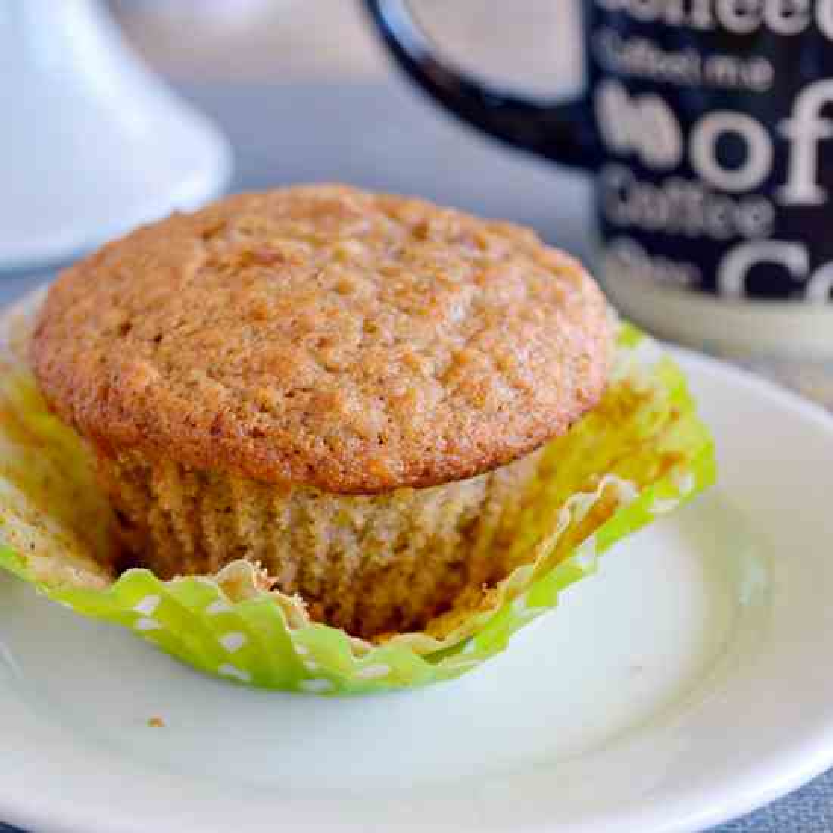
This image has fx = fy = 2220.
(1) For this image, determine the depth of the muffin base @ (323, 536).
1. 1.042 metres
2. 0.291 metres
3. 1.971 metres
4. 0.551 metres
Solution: 2. 0.291 metres
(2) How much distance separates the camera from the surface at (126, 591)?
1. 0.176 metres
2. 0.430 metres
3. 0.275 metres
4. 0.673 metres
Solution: 3. 0.275 metres
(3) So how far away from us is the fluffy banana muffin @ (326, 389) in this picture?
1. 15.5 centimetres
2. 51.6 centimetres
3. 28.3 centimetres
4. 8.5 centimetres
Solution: 3. 28.3 centimetres
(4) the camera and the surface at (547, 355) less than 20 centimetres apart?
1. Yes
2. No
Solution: 2. No
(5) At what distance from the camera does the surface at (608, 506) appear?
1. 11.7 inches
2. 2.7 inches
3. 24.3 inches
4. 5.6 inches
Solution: 1. 11.7 inches
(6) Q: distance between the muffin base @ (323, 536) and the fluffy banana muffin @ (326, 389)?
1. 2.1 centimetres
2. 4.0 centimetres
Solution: 1. 2.1 centimetres
